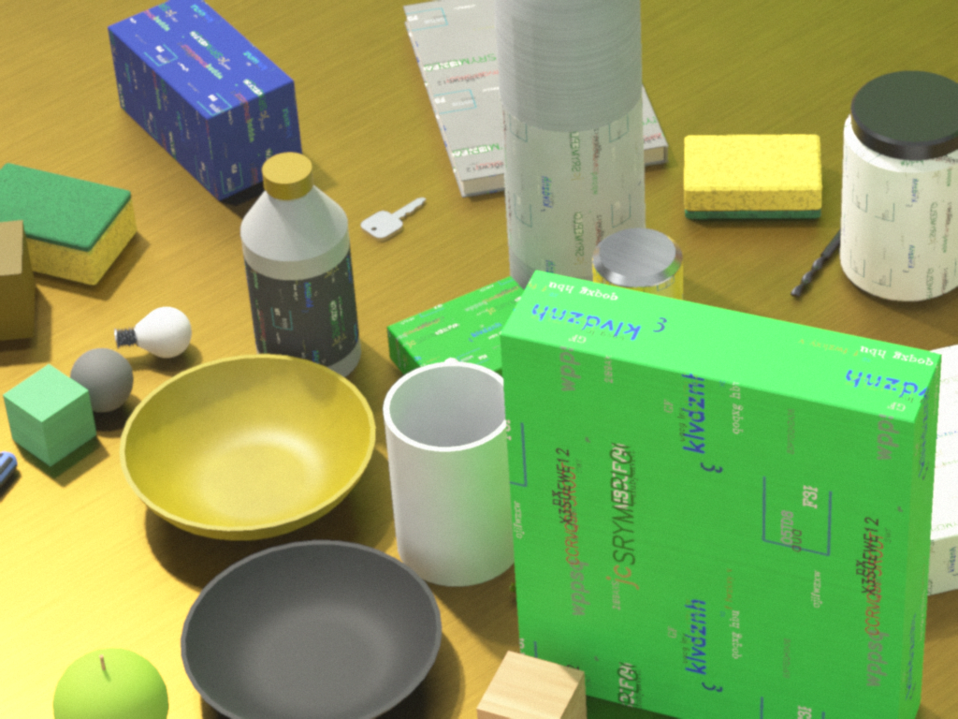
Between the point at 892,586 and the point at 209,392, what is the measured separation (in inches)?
19.87

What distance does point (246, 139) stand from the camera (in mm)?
2073

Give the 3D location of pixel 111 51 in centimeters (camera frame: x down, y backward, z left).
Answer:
(-21.3, -214.0, 25.4)

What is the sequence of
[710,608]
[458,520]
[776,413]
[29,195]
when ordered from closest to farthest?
[776,413] < [710,608] < [458,520] < [29,195]

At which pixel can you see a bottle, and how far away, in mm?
[300,270], 1878 mm

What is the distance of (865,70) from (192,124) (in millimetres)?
473

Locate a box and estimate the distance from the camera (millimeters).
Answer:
(718, 505), 1599 millimeters

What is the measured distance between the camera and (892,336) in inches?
76.78

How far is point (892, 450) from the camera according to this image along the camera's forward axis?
152.9 cm

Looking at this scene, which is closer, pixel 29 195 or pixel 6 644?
pixel 6 644

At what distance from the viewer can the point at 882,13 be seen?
7.247 feet

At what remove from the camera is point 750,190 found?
6.654ft

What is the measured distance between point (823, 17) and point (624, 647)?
2.202 ft

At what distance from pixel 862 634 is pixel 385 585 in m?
0.304

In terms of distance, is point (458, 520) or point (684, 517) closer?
point (684, 517)

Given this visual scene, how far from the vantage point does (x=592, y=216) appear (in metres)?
1.917

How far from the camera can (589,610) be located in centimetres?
169.0

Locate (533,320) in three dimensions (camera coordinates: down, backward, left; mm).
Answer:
(-20, -1582, -28)

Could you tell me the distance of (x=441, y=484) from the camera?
175.3cm
